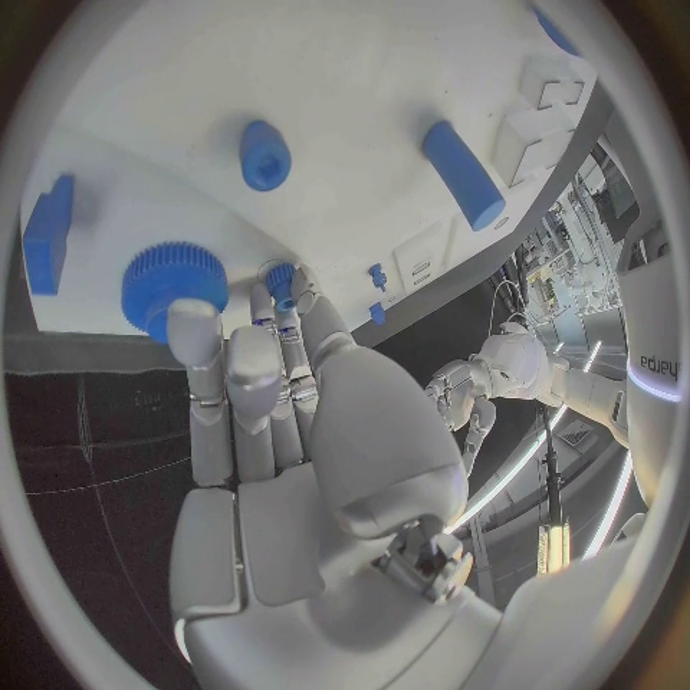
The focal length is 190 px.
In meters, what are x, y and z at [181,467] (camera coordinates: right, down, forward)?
(-0.497, 0.314, 0.447)

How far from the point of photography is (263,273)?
119 millimetres

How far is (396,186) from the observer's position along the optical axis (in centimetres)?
8.4

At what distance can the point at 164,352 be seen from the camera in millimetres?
134

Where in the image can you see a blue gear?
[161, 282]

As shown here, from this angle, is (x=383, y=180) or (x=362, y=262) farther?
(x=362, y=262)

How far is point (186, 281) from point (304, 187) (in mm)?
61

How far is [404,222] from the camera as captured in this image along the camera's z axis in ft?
0.406

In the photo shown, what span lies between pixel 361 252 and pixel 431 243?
79mm

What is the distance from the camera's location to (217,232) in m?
0.075

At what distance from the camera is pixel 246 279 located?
4.47 inches

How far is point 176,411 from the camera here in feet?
1.593

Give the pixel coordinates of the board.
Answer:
[360, 86]

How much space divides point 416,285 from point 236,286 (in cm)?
22.8

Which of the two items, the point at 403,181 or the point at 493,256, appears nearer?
the point at 403,181

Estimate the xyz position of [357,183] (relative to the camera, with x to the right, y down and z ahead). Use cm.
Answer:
(0.8, -5.8, 7.5)

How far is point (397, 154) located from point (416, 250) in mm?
111

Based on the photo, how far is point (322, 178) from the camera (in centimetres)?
6.6
